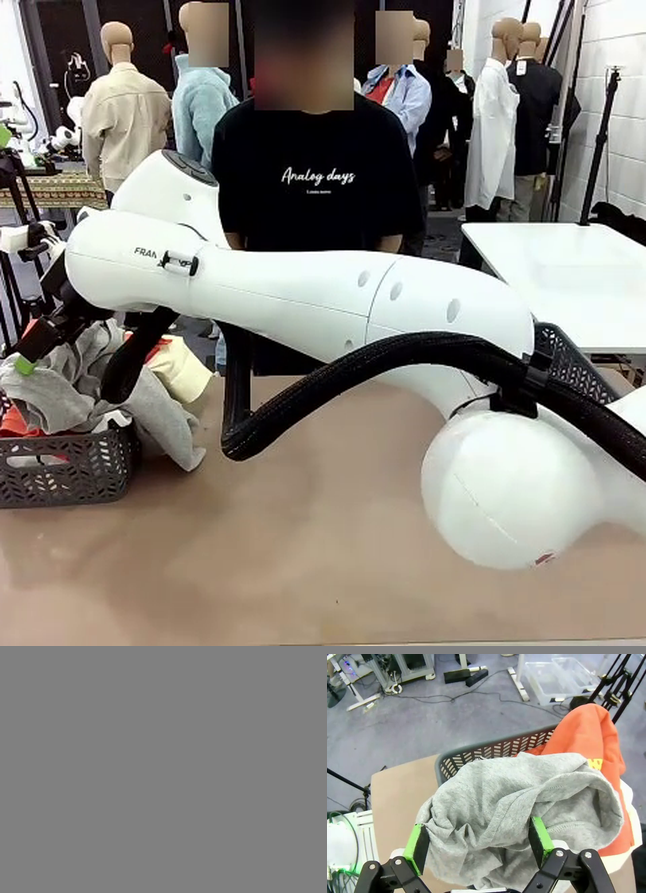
Estimate the distance between the camera and pixel (474, 864). Reply in plain English.
Answer:
148 mm.
distance camera the grey garment at (516, 813)
Reply in plain English.
Answer:
I'd estimate 132 mm.
is the camera less than 350 mm away from pixel (559, 772)
True or false?
Answer:
True.
which is nearer, pixel (494, 818) or pixel (485, 763)
Reply in plain English.
Answer:
Should be pixel (494, 818).
